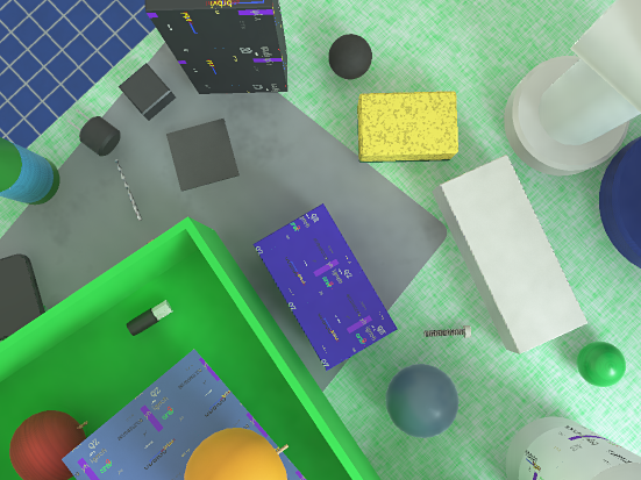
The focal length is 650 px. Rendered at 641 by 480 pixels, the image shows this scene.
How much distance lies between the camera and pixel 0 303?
594 mm

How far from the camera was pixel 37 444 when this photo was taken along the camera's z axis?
53.0 centimetres

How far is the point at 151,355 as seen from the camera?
1.954 ft

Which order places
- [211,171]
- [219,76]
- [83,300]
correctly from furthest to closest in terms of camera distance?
[211,171]
[219,76]
[83,300]

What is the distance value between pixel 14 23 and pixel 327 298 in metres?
1.366

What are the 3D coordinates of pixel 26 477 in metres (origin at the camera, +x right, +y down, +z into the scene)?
(-0.241, 0.195, 0.533)

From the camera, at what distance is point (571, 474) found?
1.513 feet

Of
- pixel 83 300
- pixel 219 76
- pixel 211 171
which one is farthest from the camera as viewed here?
pixel 211 171

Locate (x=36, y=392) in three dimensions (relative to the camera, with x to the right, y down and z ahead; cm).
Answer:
(-25.9, 13.9, 59.4)

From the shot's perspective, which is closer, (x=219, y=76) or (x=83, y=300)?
(x=83, y=300)

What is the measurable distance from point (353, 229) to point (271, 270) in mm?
109

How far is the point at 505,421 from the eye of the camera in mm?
593

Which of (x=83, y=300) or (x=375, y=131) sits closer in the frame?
(x=83, y=300)

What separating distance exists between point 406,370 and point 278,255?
0.488ft

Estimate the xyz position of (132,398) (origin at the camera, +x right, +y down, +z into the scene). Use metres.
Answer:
(-0.171, 0.144, 0.593)

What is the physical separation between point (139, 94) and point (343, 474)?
390 mm

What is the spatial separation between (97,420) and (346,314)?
25.5 centimetres

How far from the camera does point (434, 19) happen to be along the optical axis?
62.0 cm

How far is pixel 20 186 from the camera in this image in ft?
1.784

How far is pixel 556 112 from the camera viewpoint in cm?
53.7

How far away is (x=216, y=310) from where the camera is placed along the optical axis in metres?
0.598

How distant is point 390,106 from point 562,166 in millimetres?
159
